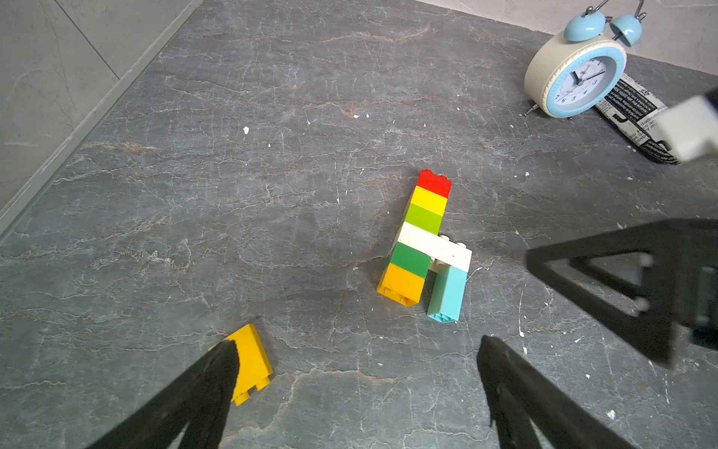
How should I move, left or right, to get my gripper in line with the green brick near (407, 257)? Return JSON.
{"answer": "right"}
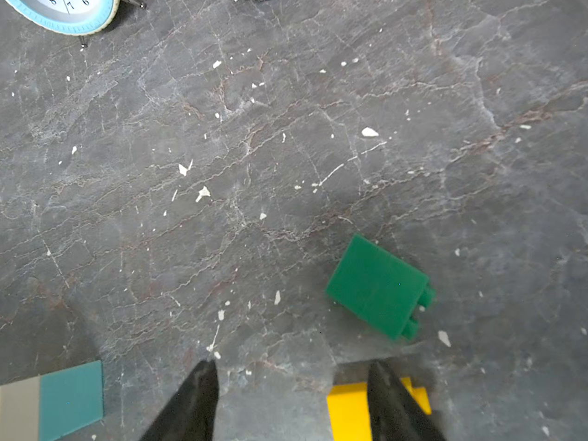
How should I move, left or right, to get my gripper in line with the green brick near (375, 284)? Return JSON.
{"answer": "right"}
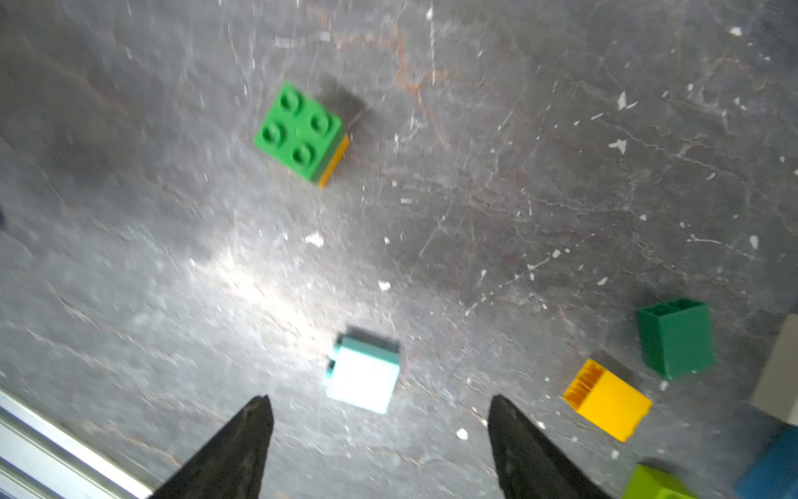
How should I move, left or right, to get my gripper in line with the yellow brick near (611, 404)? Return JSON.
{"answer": "right"}
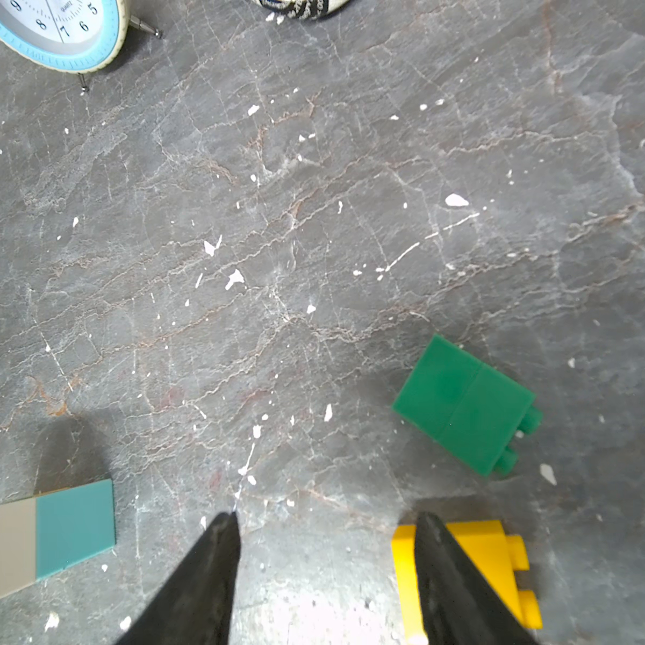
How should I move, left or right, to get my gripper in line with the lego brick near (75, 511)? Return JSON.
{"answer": "left"}
